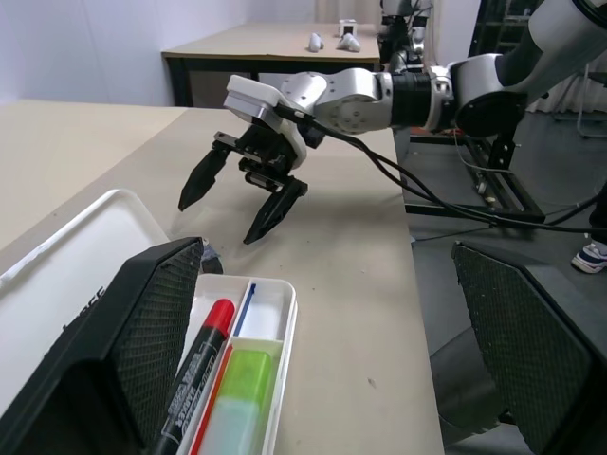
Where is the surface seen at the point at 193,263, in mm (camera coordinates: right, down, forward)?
(-28, 9, 98)

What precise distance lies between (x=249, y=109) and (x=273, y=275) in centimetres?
14.3

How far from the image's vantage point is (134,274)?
0.237 ft

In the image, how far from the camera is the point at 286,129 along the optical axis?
350mm

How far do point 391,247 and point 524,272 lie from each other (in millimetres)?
271

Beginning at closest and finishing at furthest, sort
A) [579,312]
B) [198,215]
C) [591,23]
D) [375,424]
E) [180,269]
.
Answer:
[579,312] < [180,269] < [375,424] < [591,23] < [198,215]

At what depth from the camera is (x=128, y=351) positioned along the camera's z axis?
0.061 metres

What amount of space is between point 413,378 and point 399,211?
0.204 m

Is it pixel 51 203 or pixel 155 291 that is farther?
pixel 51 203

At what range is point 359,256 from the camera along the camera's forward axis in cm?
33.1

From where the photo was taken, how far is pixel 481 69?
341 mm

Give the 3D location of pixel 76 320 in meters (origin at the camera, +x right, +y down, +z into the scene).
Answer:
(-0.037, 0.015, 0.061)

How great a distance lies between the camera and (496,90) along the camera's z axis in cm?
33.2

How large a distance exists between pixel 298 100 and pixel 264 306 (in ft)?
0.665

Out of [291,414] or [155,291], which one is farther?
[291,414]

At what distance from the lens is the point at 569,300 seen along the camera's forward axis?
0.215 feet

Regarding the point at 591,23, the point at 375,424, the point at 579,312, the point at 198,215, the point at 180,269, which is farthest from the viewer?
the point at 198,215

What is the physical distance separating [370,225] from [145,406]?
12.68 inches

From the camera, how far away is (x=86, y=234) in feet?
0.715

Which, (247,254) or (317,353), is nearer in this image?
(317,353)

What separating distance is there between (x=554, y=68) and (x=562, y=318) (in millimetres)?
327

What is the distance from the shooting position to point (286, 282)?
28.8 cm

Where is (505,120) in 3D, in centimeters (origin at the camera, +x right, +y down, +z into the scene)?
(19.4, -10.4, 35.5)
